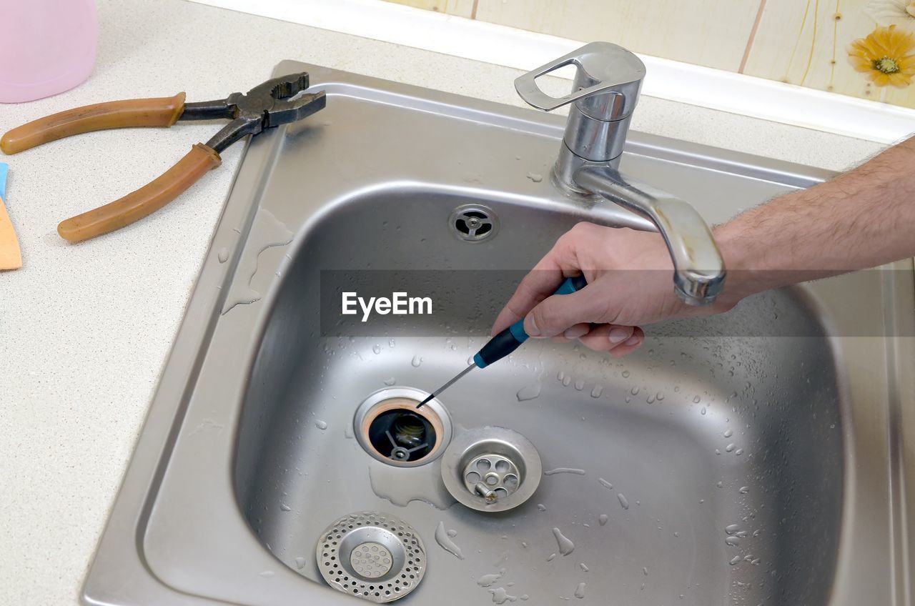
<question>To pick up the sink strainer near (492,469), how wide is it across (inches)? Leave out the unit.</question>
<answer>2.8</answer>
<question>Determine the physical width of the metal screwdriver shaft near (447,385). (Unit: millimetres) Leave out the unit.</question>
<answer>3</answer>
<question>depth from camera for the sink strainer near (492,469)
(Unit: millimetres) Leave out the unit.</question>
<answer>909</answer>
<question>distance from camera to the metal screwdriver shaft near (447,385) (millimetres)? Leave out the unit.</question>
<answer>897</answer>
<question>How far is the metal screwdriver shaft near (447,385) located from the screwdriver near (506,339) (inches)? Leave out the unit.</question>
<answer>2.3</answer>
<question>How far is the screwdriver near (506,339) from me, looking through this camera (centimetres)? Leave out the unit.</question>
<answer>87.0</answer>
